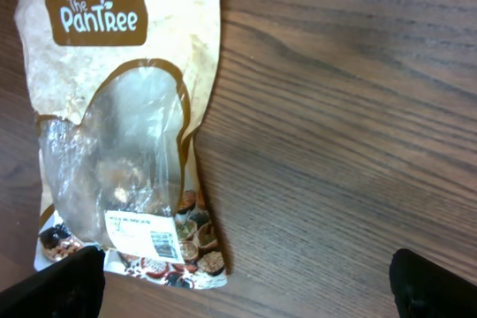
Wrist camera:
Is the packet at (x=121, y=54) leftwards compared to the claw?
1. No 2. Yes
2.
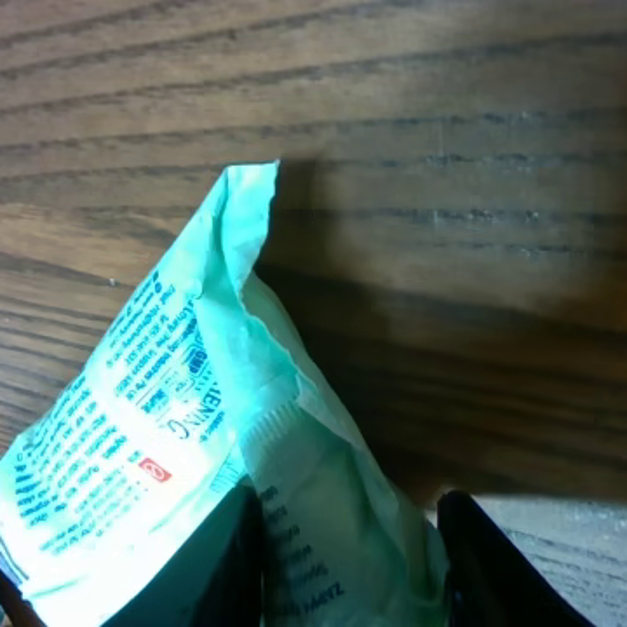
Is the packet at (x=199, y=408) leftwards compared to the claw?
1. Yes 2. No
1.
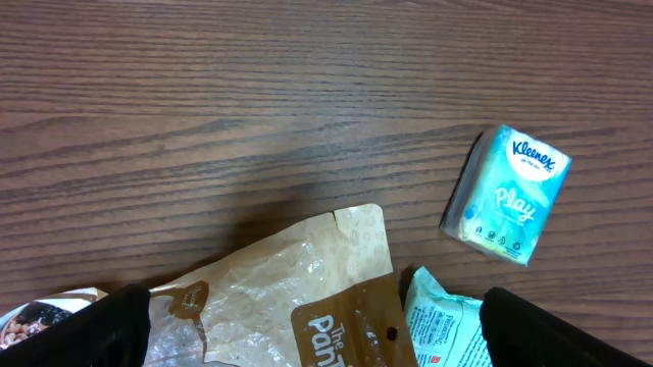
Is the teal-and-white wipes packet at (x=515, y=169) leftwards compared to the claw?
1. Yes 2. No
2.
